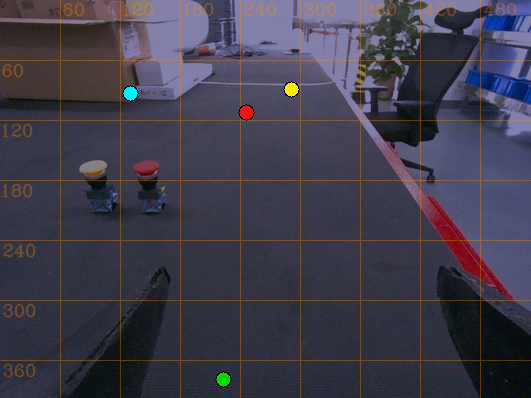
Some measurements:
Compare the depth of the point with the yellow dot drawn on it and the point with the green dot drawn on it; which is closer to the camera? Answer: point with the green dot drawn on it
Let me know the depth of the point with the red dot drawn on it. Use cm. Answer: 105.4
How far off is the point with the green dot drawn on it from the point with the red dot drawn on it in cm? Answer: 88.0
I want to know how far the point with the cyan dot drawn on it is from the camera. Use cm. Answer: 113.2
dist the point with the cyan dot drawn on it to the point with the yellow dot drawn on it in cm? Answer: 59.9
